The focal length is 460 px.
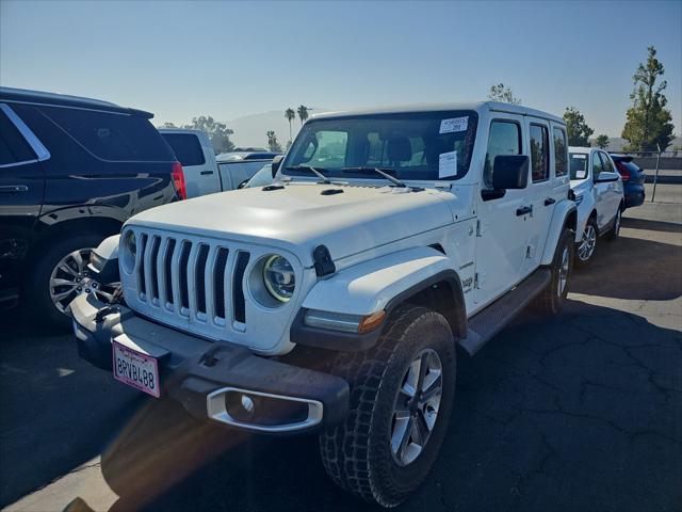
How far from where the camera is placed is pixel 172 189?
490cm

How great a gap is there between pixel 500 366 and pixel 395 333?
2049 millimetres

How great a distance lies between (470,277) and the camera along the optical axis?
3.08 m

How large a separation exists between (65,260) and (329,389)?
3.41 meters

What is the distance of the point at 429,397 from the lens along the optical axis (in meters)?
2.42

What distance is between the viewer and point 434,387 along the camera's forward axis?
245cm

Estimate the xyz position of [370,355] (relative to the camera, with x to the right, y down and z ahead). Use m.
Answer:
(0.13, 0.43, 2.01)

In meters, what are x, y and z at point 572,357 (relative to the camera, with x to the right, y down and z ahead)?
(1.96, 0.86, 3.91)

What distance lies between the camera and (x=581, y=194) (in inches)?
262

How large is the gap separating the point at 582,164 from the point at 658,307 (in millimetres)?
3205

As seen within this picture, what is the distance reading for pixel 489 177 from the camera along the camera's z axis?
3219 millimetres

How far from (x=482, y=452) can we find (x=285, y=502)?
1.16 m

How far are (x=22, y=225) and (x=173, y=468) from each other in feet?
8.42

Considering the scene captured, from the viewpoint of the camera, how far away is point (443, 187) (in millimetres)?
3031

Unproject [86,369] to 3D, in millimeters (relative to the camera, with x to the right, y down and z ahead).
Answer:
(-2018, 901, 3664)

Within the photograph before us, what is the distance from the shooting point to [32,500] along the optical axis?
92.0 inches

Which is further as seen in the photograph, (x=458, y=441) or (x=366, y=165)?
(x=366, y=165)

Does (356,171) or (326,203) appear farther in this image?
(356,171)

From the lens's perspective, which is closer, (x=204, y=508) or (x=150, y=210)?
(x=204, y=508)

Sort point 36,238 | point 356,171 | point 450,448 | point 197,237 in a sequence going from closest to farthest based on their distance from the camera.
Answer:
point 197,237 → point 450,448 → point 356,171 → point 36,238

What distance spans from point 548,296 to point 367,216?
3.07 m

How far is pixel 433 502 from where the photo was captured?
2.30 m

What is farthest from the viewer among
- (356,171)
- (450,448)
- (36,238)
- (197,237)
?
(36,238)
